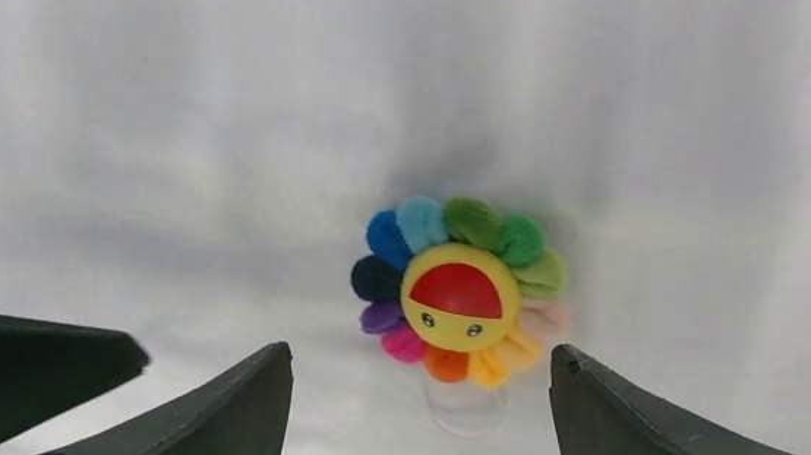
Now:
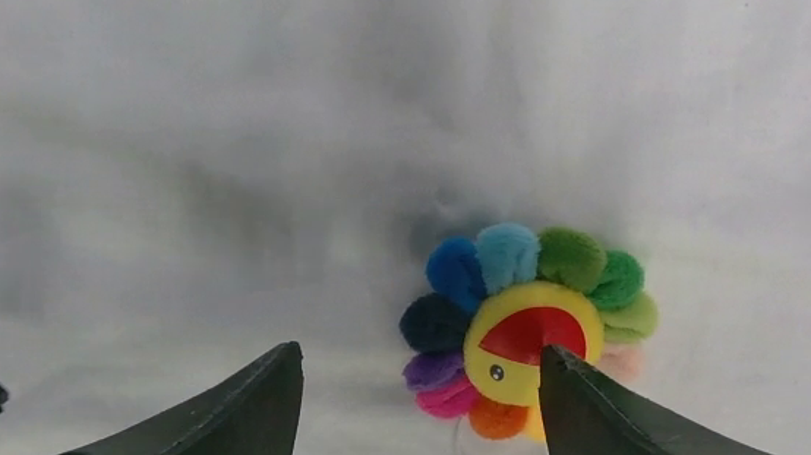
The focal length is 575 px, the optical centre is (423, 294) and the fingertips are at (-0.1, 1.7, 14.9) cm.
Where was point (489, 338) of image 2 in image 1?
[416, 290]
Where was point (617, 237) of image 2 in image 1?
[525, 204]
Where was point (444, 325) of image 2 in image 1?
[382, 280]
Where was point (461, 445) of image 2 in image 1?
[424, 388]
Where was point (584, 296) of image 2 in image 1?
[493, 254]
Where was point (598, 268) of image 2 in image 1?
[495, 230]
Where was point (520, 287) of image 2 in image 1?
[436, 248]
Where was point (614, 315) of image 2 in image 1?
[523, 271]
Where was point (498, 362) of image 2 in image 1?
[427, 310]
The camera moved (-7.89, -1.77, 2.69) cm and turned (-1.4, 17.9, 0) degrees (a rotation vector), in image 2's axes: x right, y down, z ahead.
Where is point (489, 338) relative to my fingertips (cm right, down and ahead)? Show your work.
Same point in image 1: (416, 290)
Lens distortion: small
Corrected for the turn = (416, 290) rotated by (1.4, -17.9, 0) degrees = (229, 275)
Disparity in x = 229 - 489 = -260 px
Pixels from centre = 229 - 423 = -194 px
Depth = (focal length × move right - pixels from centre × move ahead) / disparity = (575 × (-7.89) - (-194) × 2.69) / (-260) = (-4536.75 - (-521.86)) / (-260) = -4014.89 / (-260) = 15.4 cm
Right of the camera = (x - centre x) × depth / focal length = (489 - 423) × 15.4 / 575 = 1.8 cm
Down from the camera = (y - centre y) × depth / focal length = (338 - 294) × 15.4 / 575 = 1.2 cm
Offset = (right, down, depth) - fingertips = (1.8, 1.2, 15.4) - (-0.1, 1.7, 14.9) = (1.9, -0.5, 0.5) cm
Between the fingers? maybe
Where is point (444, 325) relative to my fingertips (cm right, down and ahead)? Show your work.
Same point in image 1: (382, 280)
Lens distortion: small
Corrected for the turn = (382, 280) rotated by (1.4, -17.9, 0) degrees = (191, 264)
Disparity in x = 191 - 444 = -253 px
Pixels from centre = 191 - 423 = -232 px
Depth = (focal length × move right - pixels from centre × move ahead) / disparity = (575 × (-7.89) - (-232) × 2.69) / (-253) = (-4536.75 - (-624.08)) / (-253) = -3912.67 / (-253) = 15.5 cm
Right of the camera = (x - centre x) × depth / focal length = (444 - 423) × 15.5 / 575 = 0.6 cm
Down from the camera = (y - centre y) × depth / focal length = (325 - 294) × 15.5 / 575 = 0.8 cm
Offset = (right, down, depth) - fingertips = (0.6, 0.8, 15.5) - (-0.1, 1.7, 14.9) = (0.7, -0.9, 0.6) cm
Between the fingers? maybe
